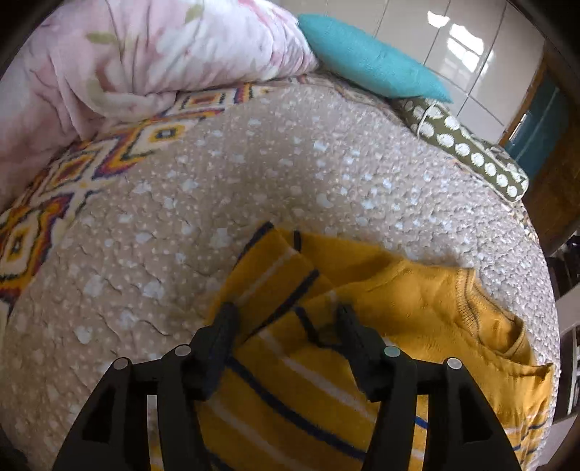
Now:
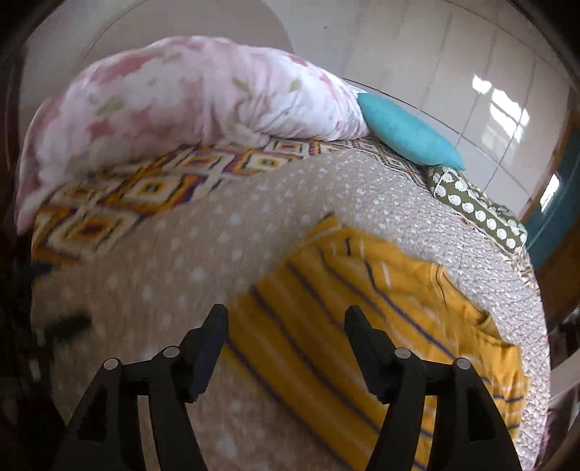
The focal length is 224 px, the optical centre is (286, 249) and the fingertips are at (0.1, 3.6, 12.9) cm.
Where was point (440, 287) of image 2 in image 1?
[471, 310]
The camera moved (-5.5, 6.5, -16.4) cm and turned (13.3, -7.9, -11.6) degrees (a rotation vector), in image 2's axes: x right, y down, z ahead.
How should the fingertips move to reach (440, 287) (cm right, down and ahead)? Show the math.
Match in image 1: (471, 310)
Lens distortion: too large to triangulate
Estimated depth: about 26.1 cm
Right of the camera: about 22.1 cm
Down from the camera: about 5.5 cm
Offset = (right, down, depth) - fingertips = (22.1, 5.5, 26.1) - (0.1, 3.6, 12.9) = (22.0, 1.9, 13.2) cm
Between the fingers? no
